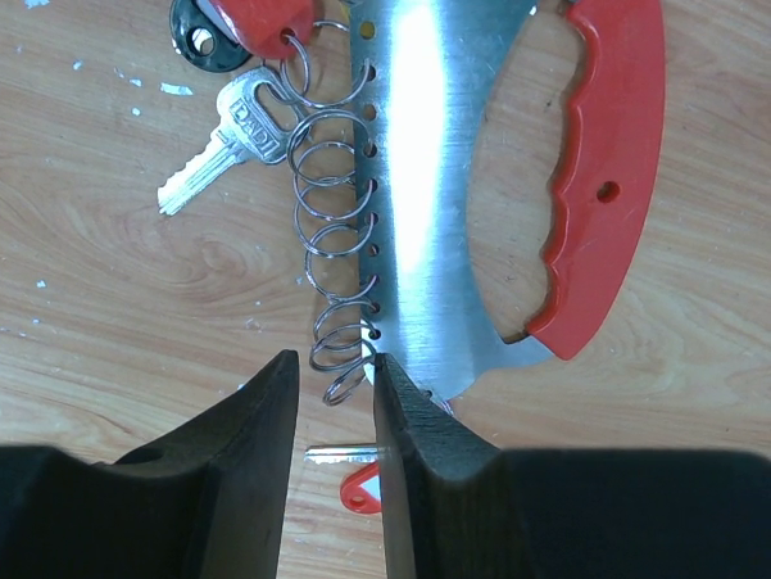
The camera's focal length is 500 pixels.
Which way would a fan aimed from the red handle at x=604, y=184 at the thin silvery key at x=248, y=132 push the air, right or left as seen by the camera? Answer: left
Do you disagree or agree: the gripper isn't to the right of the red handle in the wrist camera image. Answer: agree
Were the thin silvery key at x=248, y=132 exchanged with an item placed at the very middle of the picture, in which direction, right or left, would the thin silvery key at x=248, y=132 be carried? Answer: right
